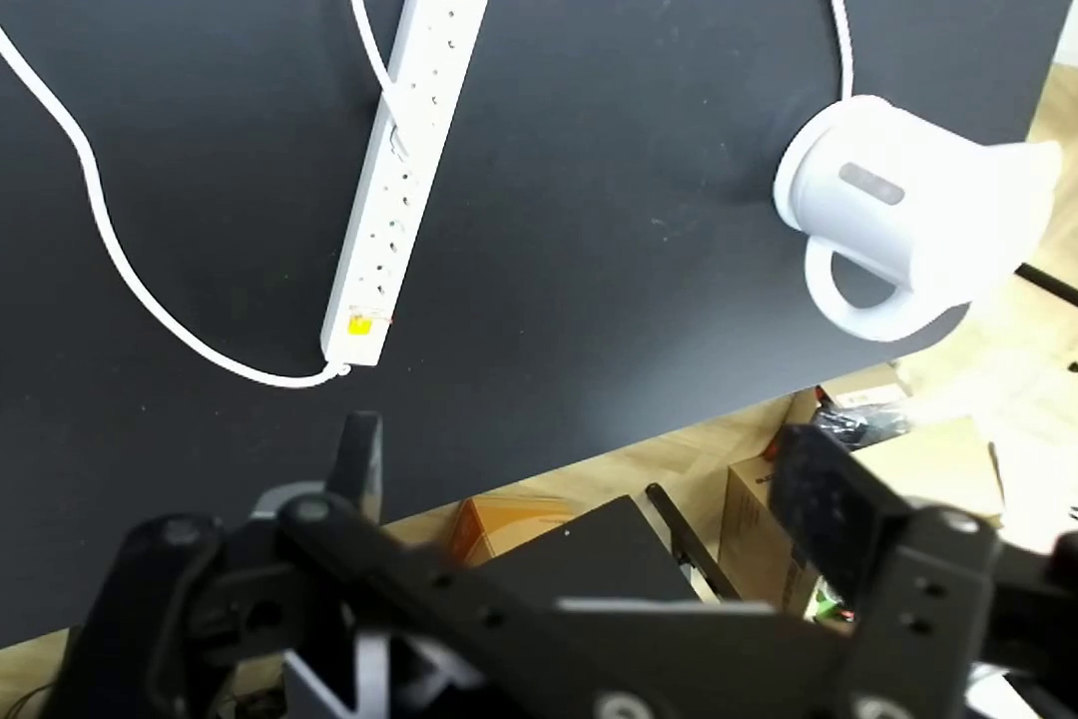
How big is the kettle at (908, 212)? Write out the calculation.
Real span ≈ 21.9 cm
Edge pixels: (876, 340), (931, 123)
Span in the image = √((931 − 876)² + (340 − 123)²) = 224 px
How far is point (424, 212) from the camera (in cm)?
64.5
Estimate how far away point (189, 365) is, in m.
0.669
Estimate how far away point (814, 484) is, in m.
0.143
